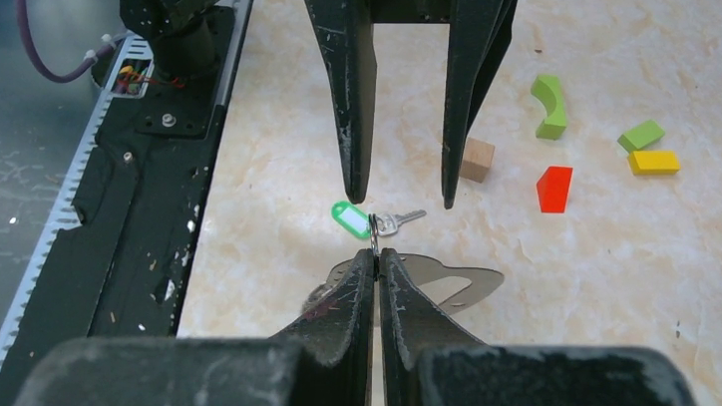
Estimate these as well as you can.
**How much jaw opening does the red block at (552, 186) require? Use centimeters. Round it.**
3 centimetres

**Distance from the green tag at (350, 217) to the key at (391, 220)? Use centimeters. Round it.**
4 centimetres

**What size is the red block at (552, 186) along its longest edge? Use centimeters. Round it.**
5 centimetres

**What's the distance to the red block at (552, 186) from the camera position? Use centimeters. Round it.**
44 centimetres

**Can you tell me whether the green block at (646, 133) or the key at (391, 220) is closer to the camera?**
the key

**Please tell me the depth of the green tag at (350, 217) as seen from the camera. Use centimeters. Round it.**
42 centimetres

